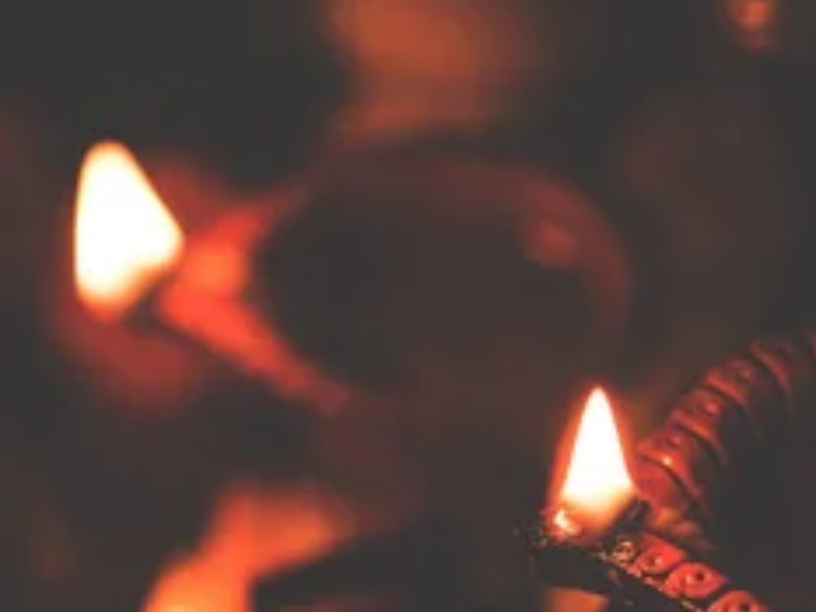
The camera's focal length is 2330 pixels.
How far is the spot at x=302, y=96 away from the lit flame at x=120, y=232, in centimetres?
9.6 centimetres
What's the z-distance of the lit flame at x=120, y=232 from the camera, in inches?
13.8 inches
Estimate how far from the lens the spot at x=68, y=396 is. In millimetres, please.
385 millimetres
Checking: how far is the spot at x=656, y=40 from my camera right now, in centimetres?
42.5 centimetres
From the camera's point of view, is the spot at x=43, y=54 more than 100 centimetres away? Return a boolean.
false
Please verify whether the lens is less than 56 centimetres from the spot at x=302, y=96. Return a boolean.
true
